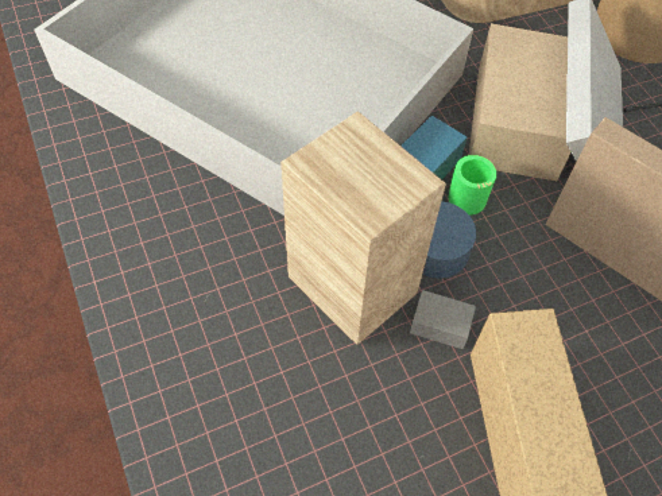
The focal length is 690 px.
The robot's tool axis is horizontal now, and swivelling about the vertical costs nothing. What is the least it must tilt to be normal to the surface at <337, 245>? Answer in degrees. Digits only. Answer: 0
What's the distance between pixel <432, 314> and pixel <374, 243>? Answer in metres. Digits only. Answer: 0.12
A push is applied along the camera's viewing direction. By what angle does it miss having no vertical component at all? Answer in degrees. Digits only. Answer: 58
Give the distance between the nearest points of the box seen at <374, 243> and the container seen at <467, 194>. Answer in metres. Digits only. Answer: 0.08
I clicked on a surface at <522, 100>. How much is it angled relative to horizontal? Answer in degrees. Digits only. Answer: 0
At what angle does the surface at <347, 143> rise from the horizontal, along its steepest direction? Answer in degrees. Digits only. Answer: 0
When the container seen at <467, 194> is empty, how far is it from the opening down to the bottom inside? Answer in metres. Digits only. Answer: 0.03
